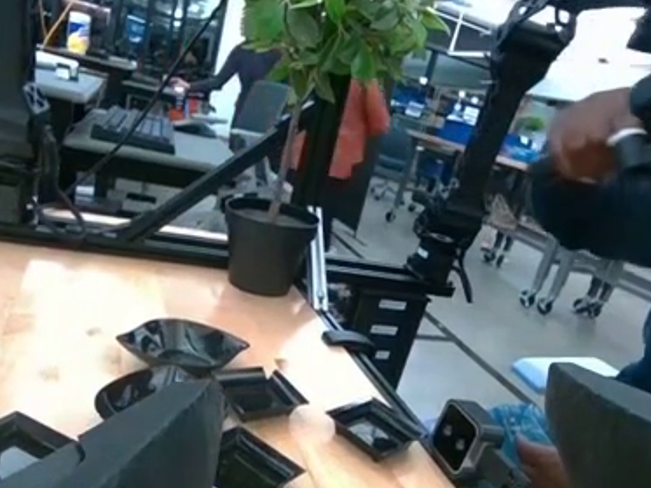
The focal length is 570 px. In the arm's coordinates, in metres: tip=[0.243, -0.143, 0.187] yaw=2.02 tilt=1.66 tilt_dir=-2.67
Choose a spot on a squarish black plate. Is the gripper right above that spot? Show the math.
Squarish black plate: pixel (2, 447)
Where the gripper would land: below the picture
Error right in the picture ≈ -0.159 m
Error up in the picture ≈ 0.192 m
Picture right, in the arm's axes = (cos(yaw), sin(yaw)) = (cos(2.02), sin(2.02)) = (-0.434, 0.901)
Picture up, in the arm's axes = (-sin(yaw), cos(yaw)) = (-0.901, -0.434)
Move = error right × picture right + error up × picture up = -0.159 × (-0.434, 0.901) + 0.192 × (-0.901, -0.434) = (-0.104, -0.227) m
Goal = tip + move = (0.243, -0.143) + (-0.104, -0.227) = (0.139, -0.370) m
Distance to move = √((-0.104)² + (-0.227)²) = 0.250 m
Lined up (within 0.02 m)? 0.250 ≥ 0.02, so no
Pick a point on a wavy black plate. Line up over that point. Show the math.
Wavy black plate: pixel (189, 344)
Where the gripper would land: below the picture
Error right in the picture ≈ -0.090 m
Error up in the picture ≈ 0.348 m
Picture right, in the arm's axes = (cos(yaw), sin(yaw)) = (cos(2.02), sin(2.02)) = (-0.434, 0.901)
Picture up, in the arm's axes = (-sin(yaw), cos(yaw)) = (-0.901, -0.434)
Move = error right × picture right + error up × picture up = -0.090 × (-0.434, 0.901) + 0.348 × (-0.901, -0.434) = (-0.274, -0.232) m
Goal = tip + move = (0.243, -0.143) + (-0.274, -0.232) = (-0.031, -0.375) m
Distance to move = √((-0.274)² + (-0.232)²) = 0.359 m
Lined up to begin with (within 0.02 m)? 0.359 ≥ 0.02, so no
